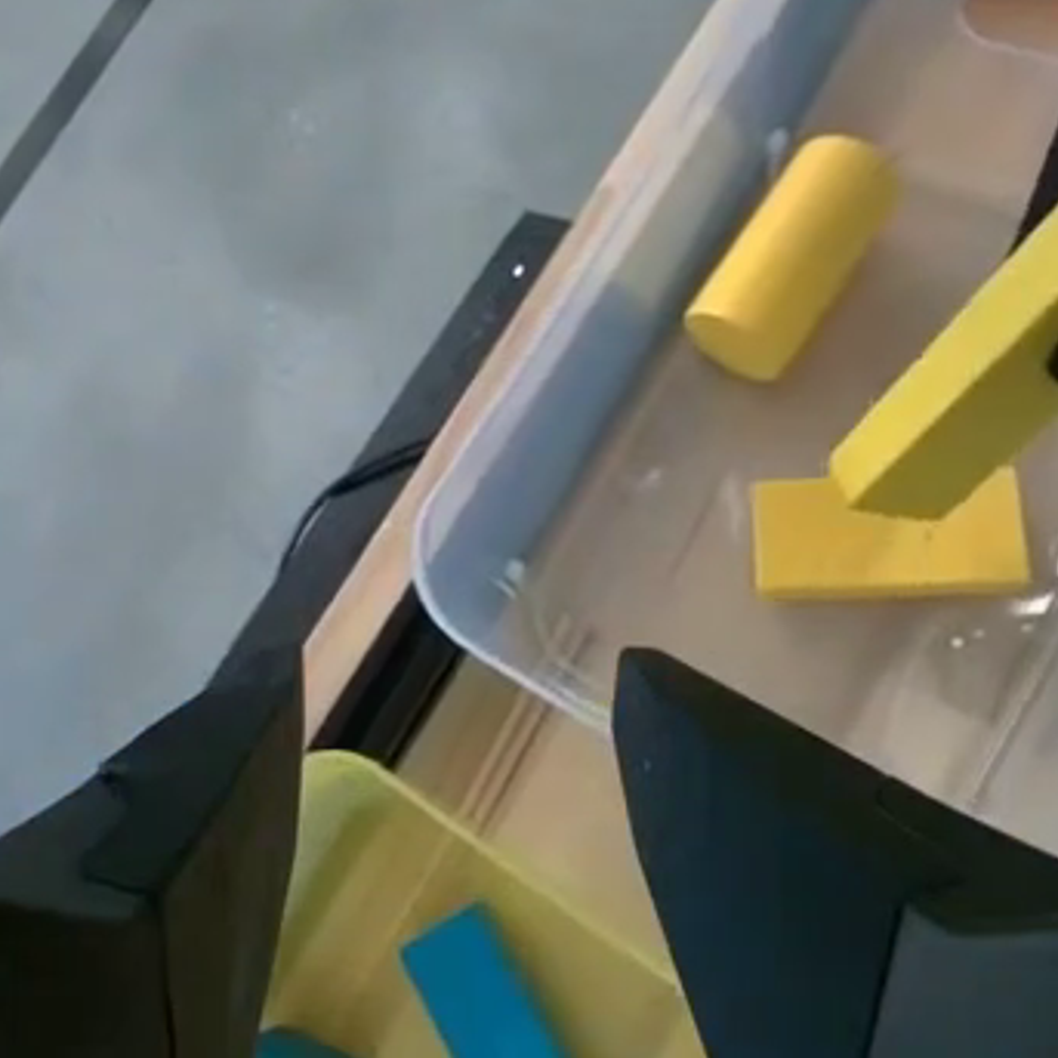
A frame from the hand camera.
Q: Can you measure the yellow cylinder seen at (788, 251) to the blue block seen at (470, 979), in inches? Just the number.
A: 7.9
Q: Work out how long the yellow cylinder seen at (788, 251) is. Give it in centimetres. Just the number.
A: 6.7
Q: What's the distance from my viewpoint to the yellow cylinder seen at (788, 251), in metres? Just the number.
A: 0.258
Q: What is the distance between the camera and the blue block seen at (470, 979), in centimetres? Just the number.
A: 24.5
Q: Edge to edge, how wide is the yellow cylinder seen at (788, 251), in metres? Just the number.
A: 0.031
